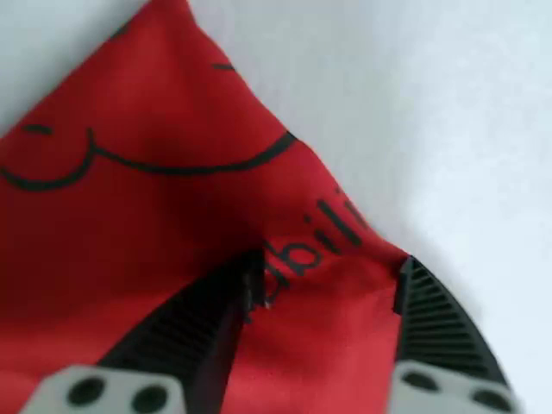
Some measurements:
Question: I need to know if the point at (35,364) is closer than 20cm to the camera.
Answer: Yes.

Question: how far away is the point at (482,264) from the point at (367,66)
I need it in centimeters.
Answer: 8.2cm.

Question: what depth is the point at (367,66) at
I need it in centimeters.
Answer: 12.0cm.

